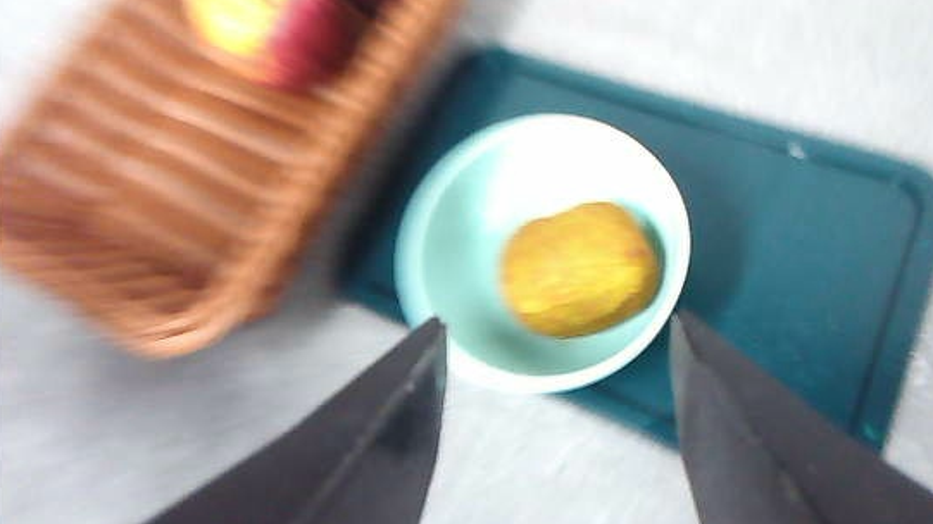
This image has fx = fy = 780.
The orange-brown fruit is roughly 70 mm across.
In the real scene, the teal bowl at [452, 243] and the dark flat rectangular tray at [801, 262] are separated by 160 mm, point to point.
